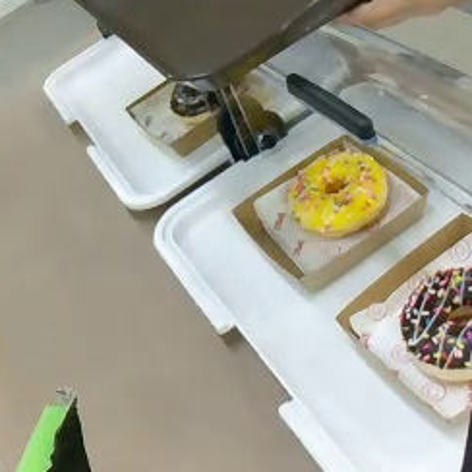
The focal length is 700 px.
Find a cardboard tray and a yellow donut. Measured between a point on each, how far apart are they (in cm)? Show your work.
Cardboard tray: pixel (244, 211), depth ≈ 67.2 cm
Yellow donut: pixel (339, 194), depth ≈ 63.4 cm
Gap in the image plane ≈ 8.7 cm
Depth gap = 67.2 − 63.4 = 3.8 cm
Straight-line distance = √(gap in the image plane² + depth gap²) = √(8.7² + 3.8²) = 9.5 cm
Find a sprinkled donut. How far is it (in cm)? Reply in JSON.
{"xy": [463, 320], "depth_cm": 48.8}
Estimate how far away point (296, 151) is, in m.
0.715
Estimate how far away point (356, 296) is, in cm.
54.7
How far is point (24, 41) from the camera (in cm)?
352.9
